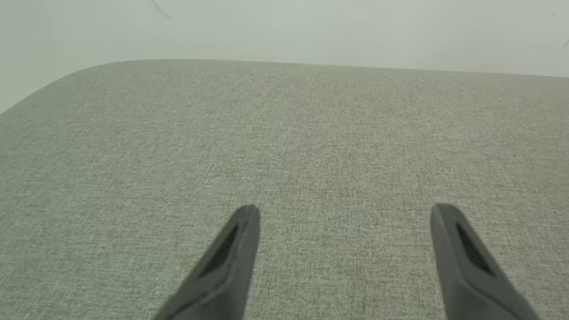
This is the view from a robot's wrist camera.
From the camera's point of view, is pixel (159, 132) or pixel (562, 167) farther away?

pixel (159, 132)

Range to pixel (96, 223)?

approximately 0.239 metres

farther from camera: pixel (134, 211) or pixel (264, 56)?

pixel (264, 56)

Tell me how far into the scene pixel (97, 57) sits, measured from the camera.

approximately 0.654 metres

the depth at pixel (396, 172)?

approximately 0.255 metres

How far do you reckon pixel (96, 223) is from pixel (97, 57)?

approximately 0.480 metres

